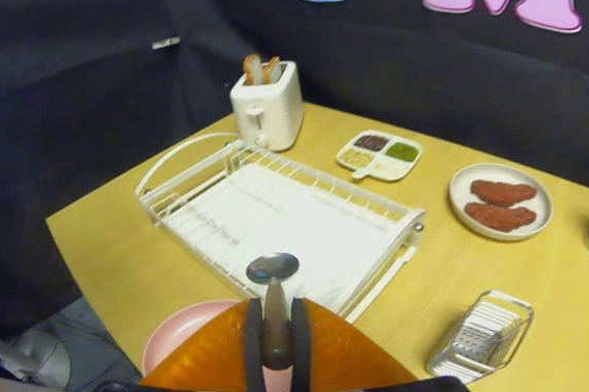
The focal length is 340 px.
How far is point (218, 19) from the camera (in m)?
1.022
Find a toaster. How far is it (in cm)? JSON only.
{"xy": [265, 104], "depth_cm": 67.3}
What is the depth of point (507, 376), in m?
0.259
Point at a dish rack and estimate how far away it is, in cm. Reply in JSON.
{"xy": [282, 215], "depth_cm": 55.9}
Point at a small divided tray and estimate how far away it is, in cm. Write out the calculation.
Position in the image: (380, 155)
Edges: (337, 153), (419, 158)
Size in pixels = sqrt((419 - 337)^2 + (158 - 153)^2) = 82 px
Physical size ≈ 16.9 cm
Depth = focal length * physical size / size in pixels = 340 * 16.9 / 82 = 70.1 cm
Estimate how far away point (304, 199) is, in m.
0.588
